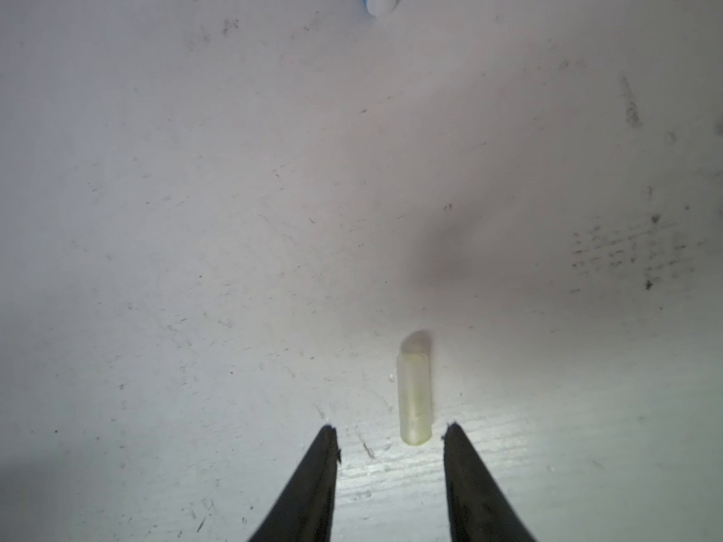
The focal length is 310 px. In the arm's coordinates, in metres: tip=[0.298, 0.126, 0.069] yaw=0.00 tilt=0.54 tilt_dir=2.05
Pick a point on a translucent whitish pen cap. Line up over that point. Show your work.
Translucent whitish pen cap: pixel (414, 367)
Going straight down, the gripper lands at: (417, 377)
Offset right in the image ≈ -0.002 m
Offset up in the image ≈ 0.005 m
Image right, in the arm's axes = (cos(yaw), sin(yaw)) = (cos(0.00), sin(0.00)) = (1.000, 0.000)
Image up, in the arm's axes = (-sin(yaw), cos(yaw)) = (0.000, 1.000)
Move = offset right × image right + offset up × image up = -0.002 × (1.000, 0.000) + 0.005 × (0.000, 1.000) = (-0.002, 0.005) m
Goal = tip + move = (0.298, 0.126) + (-0.002, 0.005) = (0.296, 0.131) m
Length of the move = √((-0.002)² + 0.005²) = 0.005 m
Already lined up (within 0.02 m)? 0.005 < 0.02, so yes
